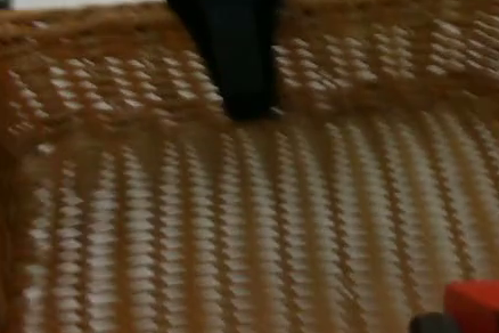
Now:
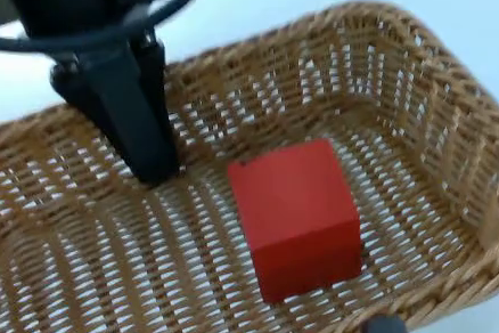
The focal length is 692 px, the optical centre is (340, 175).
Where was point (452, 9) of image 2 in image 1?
out of view
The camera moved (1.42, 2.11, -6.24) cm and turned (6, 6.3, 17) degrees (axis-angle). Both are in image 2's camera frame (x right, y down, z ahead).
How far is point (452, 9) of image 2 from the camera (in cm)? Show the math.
Same point in image 1: out of view, so can't triangulate
Depth: about 82.7 cm
